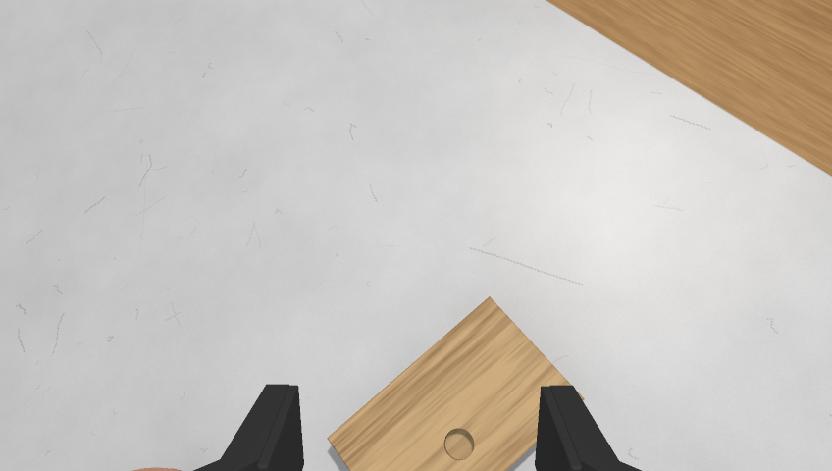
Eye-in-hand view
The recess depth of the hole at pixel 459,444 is 0.005 metres.
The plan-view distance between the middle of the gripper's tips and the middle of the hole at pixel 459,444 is 0.007 metres.
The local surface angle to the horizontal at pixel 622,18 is 0°.
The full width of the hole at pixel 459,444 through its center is 0.011 metres.
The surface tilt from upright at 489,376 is 90°.
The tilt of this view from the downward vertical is 22°.
